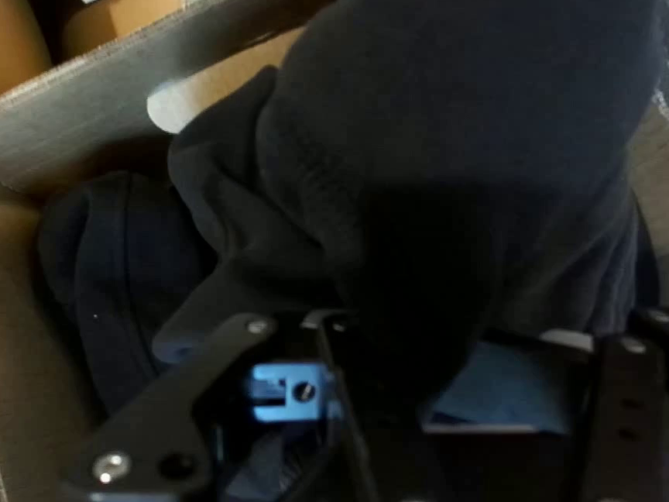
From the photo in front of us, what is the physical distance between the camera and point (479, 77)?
126mm

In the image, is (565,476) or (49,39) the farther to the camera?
(49,39)

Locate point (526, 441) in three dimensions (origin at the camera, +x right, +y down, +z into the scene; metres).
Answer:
(0.031, 0.031, 0.096)

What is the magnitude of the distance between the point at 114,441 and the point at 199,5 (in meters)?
0.222

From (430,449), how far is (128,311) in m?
0.226

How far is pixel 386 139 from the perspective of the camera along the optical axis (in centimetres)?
12.8

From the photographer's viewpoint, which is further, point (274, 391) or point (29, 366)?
point (29, 366)

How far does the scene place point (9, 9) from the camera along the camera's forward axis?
0.421 m

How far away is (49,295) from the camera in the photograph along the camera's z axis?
0.995ft

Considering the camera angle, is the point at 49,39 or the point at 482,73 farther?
the point at 49,39

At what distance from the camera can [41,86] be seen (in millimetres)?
253

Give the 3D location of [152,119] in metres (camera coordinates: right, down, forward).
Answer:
(-0.106, -0.076, 0.322)

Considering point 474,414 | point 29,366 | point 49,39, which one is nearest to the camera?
point 474,414

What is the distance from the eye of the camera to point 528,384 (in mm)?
124

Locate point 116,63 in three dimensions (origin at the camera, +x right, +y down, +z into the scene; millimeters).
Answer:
(-104, -90, 263)

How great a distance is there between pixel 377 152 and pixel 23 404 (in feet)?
0.731

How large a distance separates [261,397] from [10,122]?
0.792 feet

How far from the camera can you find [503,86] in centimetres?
12.7

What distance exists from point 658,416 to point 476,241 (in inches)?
1.90

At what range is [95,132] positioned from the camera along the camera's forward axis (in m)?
0.307

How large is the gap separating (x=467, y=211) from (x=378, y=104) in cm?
3.1

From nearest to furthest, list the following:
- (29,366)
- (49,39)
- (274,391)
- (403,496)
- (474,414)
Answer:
(403,496), (274,391), (474,414), (29,366), (49,39)

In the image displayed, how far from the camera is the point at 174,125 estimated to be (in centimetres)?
31.6
